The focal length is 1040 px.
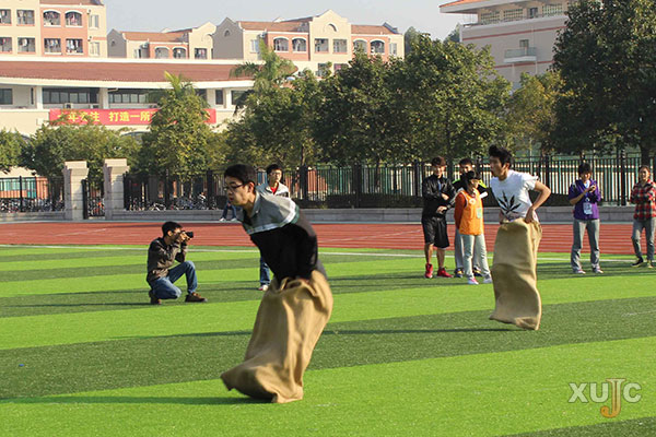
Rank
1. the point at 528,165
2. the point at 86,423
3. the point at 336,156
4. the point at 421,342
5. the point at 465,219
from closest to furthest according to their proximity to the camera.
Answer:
the point at 86,423 → the point at 421,342 → the point at 465,219 → the point at 528,165 → the point at 336,156

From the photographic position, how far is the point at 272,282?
740 centimetres

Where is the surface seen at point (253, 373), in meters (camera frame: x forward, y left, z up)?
(7.19, 0.52, -1.07)

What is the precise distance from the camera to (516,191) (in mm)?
11359

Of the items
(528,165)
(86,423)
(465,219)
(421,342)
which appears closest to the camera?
(86,423)

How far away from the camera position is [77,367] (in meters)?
9.05

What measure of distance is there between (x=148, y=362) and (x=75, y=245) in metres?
20.9

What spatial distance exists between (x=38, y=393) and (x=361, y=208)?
103 ft

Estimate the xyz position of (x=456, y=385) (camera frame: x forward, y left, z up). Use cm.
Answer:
(779, -97, -125)

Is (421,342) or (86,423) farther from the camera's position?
(421,342)

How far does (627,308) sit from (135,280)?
29.0ft

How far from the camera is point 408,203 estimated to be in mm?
38125

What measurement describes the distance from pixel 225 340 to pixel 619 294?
5.73m

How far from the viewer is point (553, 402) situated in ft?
23.4

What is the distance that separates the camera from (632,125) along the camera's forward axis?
3709 centimetres

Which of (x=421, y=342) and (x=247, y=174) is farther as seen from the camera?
(x=421, y=342)

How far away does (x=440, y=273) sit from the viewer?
1648cm

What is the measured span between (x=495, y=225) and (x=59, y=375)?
2416 centimetres

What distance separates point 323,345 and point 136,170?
51.9m

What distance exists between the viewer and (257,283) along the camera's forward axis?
54.2 feet

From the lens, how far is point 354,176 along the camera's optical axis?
129 ft

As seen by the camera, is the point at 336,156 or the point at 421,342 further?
the point at 336,156

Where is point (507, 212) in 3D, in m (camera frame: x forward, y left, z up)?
(11.45, -1.99, 0.07)
